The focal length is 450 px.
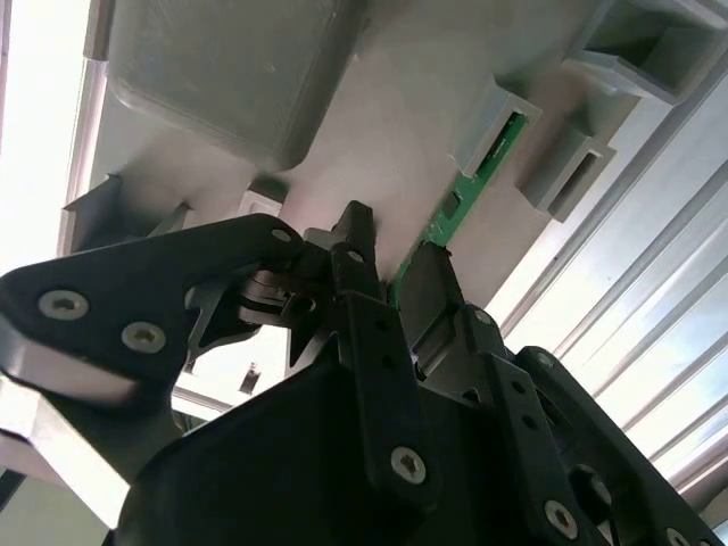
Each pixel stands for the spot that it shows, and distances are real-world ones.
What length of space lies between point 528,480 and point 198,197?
189 mm

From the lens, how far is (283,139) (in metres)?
0.063

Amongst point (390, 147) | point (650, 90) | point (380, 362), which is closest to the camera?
point (380, 362)

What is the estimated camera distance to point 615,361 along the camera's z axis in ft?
0.886

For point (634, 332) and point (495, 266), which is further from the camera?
point (634, 332)

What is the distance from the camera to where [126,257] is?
0.276 ft

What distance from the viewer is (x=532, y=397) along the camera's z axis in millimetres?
94

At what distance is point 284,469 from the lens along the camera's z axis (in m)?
0.064

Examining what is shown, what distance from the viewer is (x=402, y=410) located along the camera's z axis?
7.5 cm

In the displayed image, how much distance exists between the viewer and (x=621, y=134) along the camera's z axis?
0.201 metres

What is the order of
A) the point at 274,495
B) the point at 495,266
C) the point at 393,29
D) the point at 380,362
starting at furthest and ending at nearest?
the point at 495,266
the point at 393,29
the point at 380,362
the point at 274,495

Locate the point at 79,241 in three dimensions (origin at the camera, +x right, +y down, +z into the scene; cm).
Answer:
(-12.2, -1.2, 19.2)

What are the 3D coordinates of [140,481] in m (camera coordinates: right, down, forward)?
(-0.028, 0.027, 0.057)

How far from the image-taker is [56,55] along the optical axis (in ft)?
0.622

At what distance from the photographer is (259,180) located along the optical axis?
208 millimetres

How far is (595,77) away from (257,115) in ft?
0.562

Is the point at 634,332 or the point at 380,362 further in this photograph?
the point at 634,332

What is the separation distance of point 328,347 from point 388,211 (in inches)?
5.03

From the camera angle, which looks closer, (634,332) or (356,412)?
(356,412)

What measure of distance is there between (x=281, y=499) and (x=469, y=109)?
0.174m

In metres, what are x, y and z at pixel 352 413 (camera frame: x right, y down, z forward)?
(-0.002, 0.024, 0.075)

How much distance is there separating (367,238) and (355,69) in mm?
88
